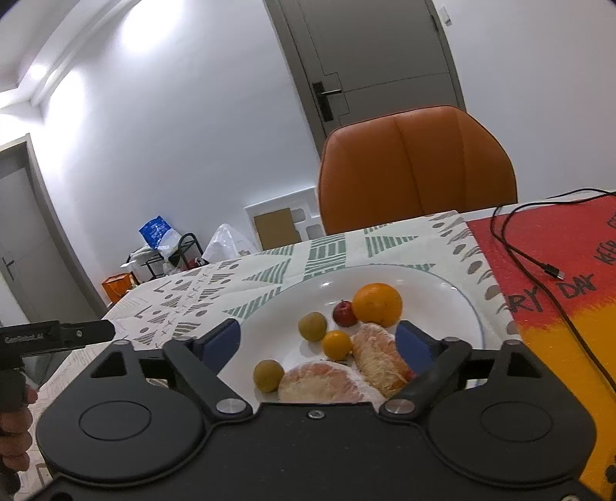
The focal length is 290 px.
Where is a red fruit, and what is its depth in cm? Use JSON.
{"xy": [343, 313], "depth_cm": 25.7}
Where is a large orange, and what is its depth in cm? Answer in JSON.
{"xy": [377, 303], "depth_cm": 23.2}
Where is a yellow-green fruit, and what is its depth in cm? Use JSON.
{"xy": [268, 373], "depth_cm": 21.5}
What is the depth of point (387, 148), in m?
0.639
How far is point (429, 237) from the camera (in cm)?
36.3
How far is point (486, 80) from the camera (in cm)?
93.2
